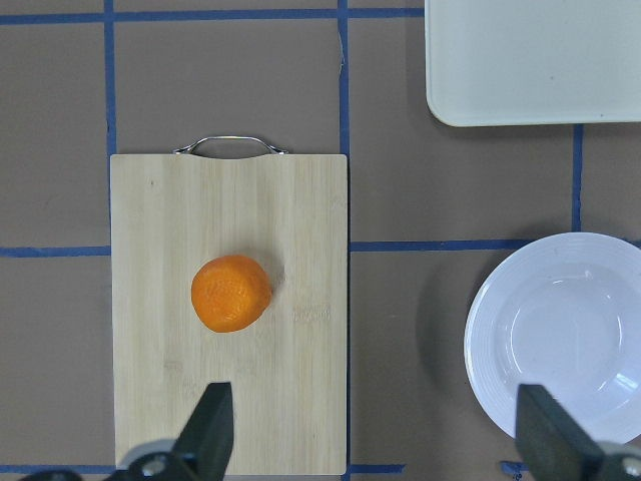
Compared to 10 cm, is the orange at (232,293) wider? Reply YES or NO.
NO
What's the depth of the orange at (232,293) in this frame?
Approx. 0.419 m
